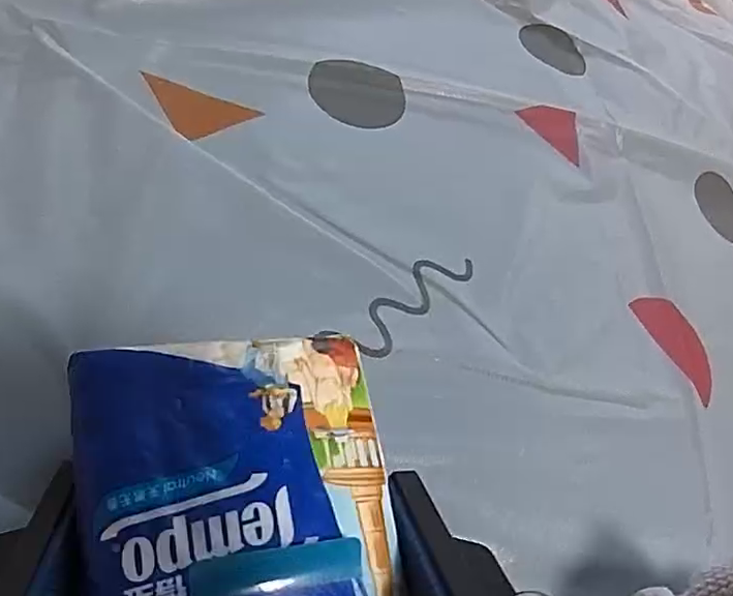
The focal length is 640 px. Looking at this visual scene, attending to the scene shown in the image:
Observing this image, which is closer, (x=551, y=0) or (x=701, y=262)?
(x=701, y=262)

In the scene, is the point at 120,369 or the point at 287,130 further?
the point at 287,130

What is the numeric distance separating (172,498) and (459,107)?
157 millimetres

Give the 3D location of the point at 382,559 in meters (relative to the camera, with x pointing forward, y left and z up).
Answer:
(0.093, -0.004, -0.040)

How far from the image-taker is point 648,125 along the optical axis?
0.236 meters

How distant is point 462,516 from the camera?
0.132m

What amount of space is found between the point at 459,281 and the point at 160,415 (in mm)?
93

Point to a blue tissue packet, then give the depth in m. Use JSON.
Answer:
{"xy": [243, 553], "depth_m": 0.085}

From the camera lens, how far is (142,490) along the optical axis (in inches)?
3.48

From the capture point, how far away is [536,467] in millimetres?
144

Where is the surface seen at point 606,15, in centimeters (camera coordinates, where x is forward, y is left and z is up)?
(27.4, -12.3, 13.5)

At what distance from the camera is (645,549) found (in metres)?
0.142

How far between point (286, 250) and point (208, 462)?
72 millimetres

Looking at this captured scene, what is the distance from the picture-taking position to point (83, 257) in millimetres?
134

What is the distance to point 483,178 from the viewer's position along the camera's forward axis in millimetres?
187

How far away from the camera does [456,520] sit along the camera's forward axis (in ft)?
0.431

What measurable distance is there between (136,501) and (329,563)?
0.030 meters
